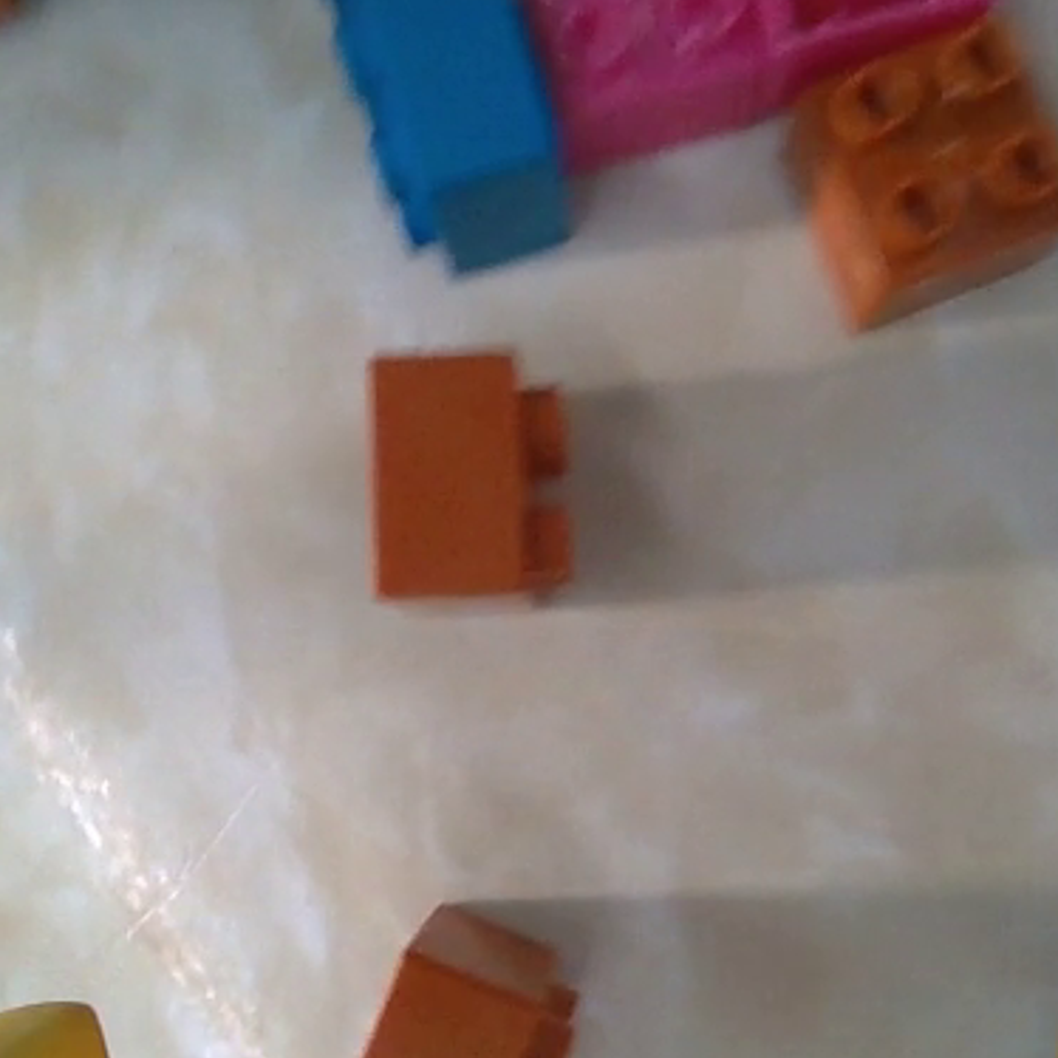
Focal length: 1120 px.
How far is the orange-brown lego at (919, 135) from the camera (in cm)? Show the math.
Actual span ≈ 3.4 cm
Endpoints: (889, 54), (975, 285)
Span in pixels = √((975 − 889)² + (285 − 54)²) = 246 px
Depth = focal length × actual span / span in pixels = 1120 × 3.4 / 246 = 15.5 cm
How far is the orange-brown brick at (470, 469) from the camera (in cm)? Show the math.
Actual span ≈ 3.0 cm
Endpoints: (468, 354), (473, 592)
Span in pixels = √((473 − 468)² + (592 − 354)²) = 238 px
Depth = focal length × actual span / span in pixels = 1120 × 3.0 / 238 = 14.1 cm
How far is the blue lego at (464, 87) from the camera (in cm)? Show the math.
Actual span ≈ 2.3 cm
Endpoints: (373, 117), (537, 64)
Span in pixels = √((537 − 373)² + (117 − 64)²) = 172 px
Depth = focal length × actual span / span in pixels = 1120 × 2.3 / 172 = 15.0 cm
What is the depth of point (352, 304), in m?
0.174
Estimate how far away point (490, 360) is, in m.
0.142
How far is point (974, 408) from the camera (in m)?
0.171
